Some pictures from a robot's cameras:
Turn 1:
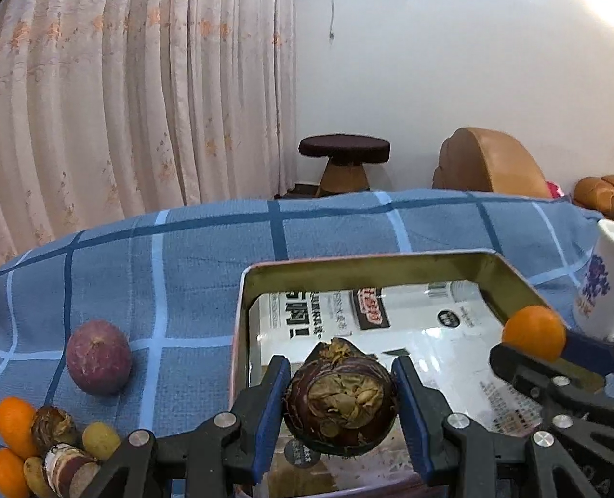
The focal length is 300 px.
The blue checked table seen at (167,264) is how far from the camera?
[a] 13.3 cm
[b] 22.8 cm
b
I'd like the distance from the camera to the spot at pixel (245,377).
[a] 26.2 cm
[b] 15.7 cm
b
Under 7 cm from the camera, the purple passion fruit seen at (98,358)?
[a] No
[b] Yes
a
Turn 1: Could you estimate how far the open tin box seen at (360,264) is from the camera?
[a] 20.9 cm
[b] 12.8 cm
a
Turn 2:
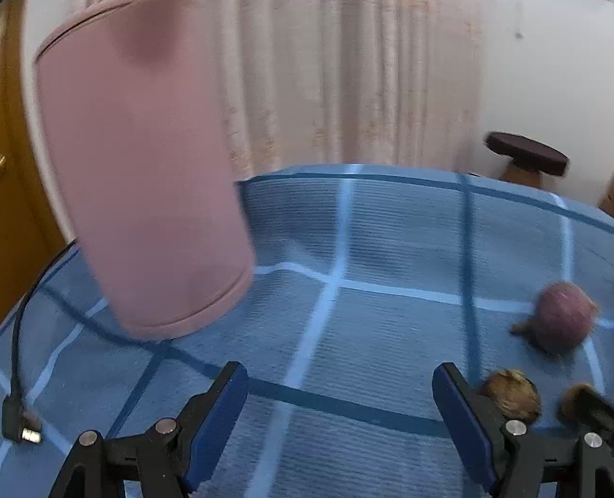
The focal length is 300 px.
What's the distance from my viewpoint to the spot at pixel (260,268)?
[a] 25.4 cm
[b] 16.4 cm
a
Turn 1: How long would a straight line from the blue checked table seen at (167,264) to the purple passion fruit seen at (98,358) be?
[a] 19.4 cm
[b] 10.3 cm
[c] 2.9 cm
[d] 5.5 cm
b
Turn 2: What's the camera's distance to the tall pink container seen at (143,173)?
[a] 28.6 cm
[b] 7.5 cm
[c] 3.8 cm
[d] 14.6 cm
d
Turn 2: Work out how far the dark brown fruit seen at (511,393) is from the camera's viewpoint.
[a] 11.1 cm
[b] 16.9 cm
a
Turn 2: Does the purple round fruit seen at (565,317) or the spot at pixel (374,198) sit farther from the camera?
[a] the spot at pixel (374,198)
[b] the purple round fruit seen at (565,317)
a
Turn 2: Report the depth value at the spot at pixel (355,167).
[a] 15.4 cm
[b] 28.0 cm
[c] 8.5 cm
b
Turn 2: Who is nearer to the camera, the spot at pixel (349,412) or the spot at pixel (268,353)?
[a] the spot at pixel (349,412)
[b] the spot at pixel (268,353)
a
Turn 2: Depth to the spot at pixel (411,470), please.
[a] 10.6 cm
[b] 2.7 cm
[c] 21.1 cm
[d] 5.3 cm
a
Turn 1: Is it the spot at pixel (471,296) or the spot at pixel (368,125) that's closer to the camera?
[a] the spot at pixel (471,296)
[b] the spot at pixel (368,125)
a
